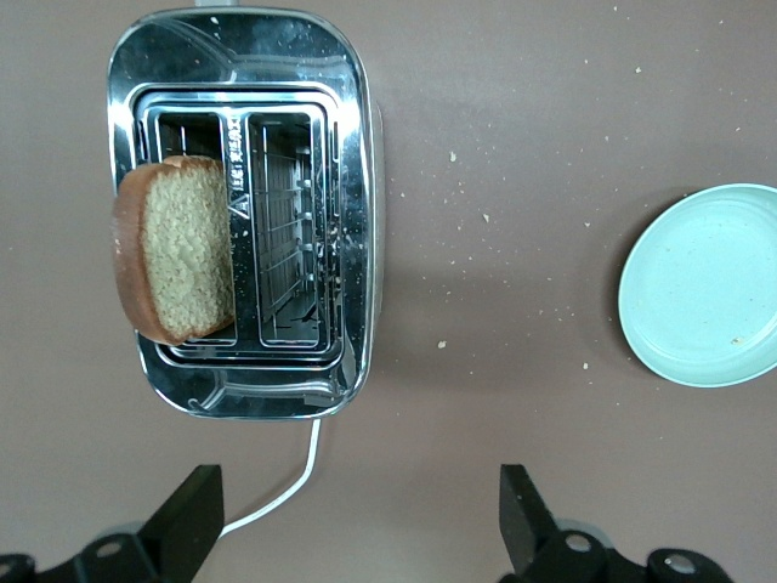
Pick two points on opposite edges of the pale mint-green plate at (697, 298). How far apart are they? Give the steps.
Actual span ≈ 19.2 cm
Edges: (697, 193), (697, 385)
Span in the image = 385 − 193 = 192 px
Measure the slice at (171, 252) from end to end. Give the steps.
Actual span ≈ 10.1 cm
Edges: (166, 159), (177, 344)
Span in the image = √((177 − 166)² + (344 − 159)²) = 185 px
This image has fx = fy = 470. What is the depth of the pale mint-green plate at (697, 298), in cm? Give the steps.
Depth = focal length × actual span / span in the image = 470 × 19.2 / 192 = 47.0 cm
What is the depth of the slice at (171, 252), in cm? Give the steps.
Depth = focal length × actual span / span in the image = 470 × 10.1 / 185 = 25.7 cm
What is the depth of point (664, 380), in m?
0.489
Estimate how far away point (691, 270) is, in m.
0.457
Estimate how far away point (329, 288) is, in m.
0.284
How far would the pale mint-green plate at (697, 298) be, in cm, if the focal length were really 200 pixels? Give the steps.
Depth = focal length × actual span / span in the image = 200 × 19.2 / 192 = 20.0 cm
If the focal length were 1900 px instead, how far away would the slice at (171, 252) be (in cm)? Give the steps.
Depth = focal length × actual span / span in the image = 1900 × 10.1 / 185 = 103.7 cm
